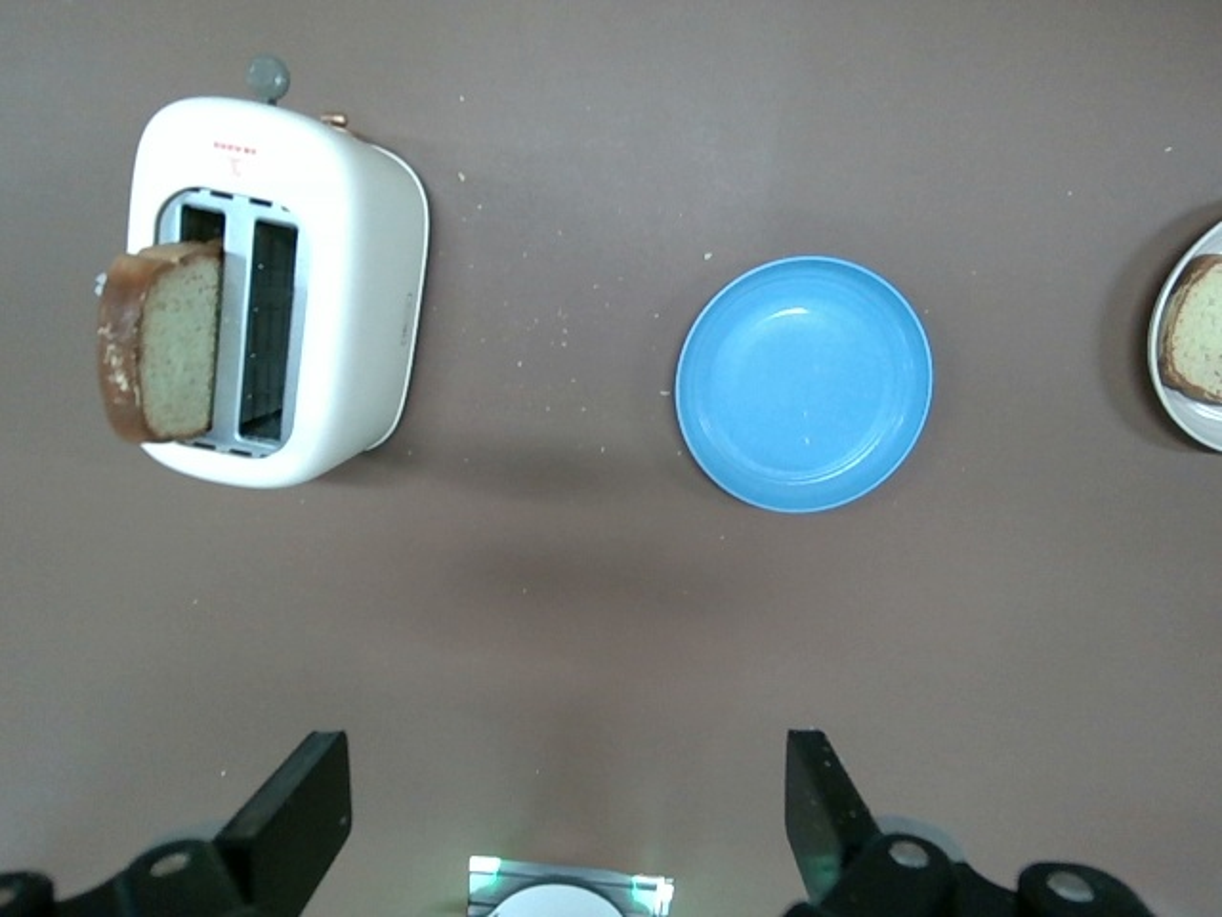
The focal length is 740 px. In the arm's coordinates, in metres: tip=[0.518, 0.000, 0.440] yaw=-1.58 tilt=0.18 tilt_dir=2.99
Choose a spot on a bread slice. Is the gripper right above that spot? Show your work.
Bread slice: at (159, 306)
Where the gripper would land: (617, 398)
Error right in the picture ≈ -0.226 m
Error up in the picture ≈ 0.087 m
Picture right, in the arm's axes = (cos(yaw), sin(yaw)) = (cos(-1.58), sin(-1.58)) = (-0.009, -1.000)
Picture up, in the arm's axes = (-sin(yaw), cos(yaw)) = (1.000, -0.009)
Move = error right × picture right + error up × picture up = -0.226 × (-0.009, -1.000) + 0.087 × (1.000, -0.009) = (0.089, 0.225) m
New position = tip + move = (0.518, 0.000) + (0.089, 0.225) = (0.607, 0.225) m
Length of the move = √(0.089² + 0.225²) = 0.242 m
Lined up (within 0.02 m)? 0.242 ≥ 0.02, so no
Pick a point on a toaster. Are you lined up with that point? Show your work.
Toaster: at (316, 211)
Where the gripper would land: (617, 398)
Error right in the picture ≈ -0.163 m
Error up in the picture ≈ 0.136 m
Picture right, in the arm's axes = (cos(yaw), sin(yaw)) = (cos(-1.58), sin(-1.58)) = (-0.009, -1.000)
Picture up, in the arm's axes = (-sin(yaw), cos(yaw)) = (1.000, -0.009)
Move = error right × picture right + error up × picture up = -0.163 × (-0.009, -1.000) + 0.136 × (1.000, -0.009) = (0.137, 0.162) m
New position = tip + move = (0.518, 0.000) + (0.137, 0.162) = (0.655, 0.162) m
Length of the move = √(0.137² + 0.162²) = 0.212 m
Lined up (within 0.02 m)? 0.212 ≥ 0.02, so no
